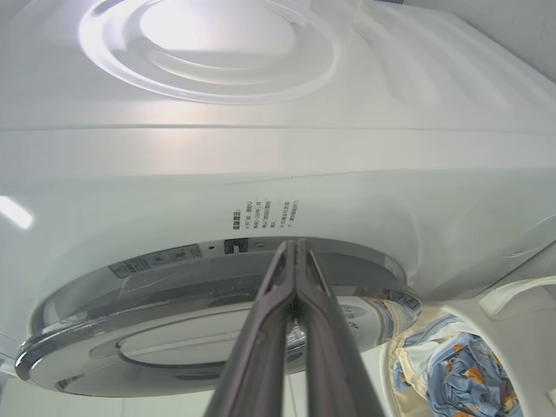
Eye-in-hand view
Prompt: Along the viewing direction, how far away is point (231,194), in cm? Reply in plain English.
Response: The distance between the lens and point (231,194) is 19.0 centimetres.

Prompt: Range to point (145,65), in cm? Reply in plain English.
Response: Point (145,65) is at a depth of 25.6 centimetres.

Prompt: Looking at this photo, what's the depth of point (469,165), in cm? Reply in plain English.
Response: Point (469,165) appears at a camera distance of 22.2 centimetres.

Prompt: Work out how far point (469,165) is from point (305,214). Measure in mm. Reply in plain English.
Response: Taking depth into account, point (469,165) and point (305,214) are 142 millimetres apart.

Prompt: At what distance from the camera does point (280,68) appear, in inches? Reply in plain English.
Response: Along the camera's viewing axis, point (280,68) is 11.7 inches out.

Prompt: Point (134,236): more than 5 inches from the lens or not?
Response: yes

